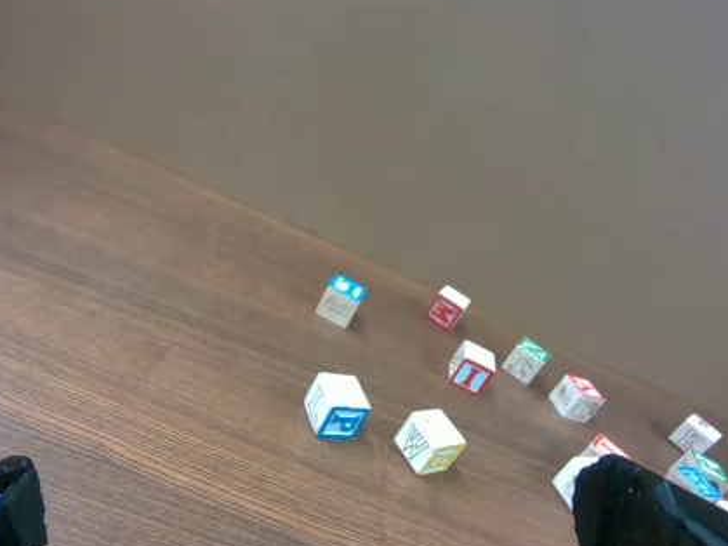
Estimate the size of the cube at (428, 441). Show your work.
Actual span ≈ 4.3 cm
Opposite edges: (409, 417), (448, 466)
Apparent span = sqrt((448 - 409)^2 + (466 - 417)^2) = 63 px
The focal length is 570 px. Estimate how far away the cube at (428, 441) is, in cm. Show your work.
Depth = focal length * actual span / apparent span = 570 * 4.3 / 63 = 38.9 cm
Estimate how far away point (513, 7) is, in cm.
50.5
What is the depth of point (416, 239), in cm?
62.0
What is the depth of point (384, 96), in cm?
55.4
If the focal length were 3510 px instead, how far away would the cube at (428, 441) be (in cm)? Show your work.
Depth = focal length * actual span / apparent span = 3510 * 4.3 / 63 = 239.6 cm
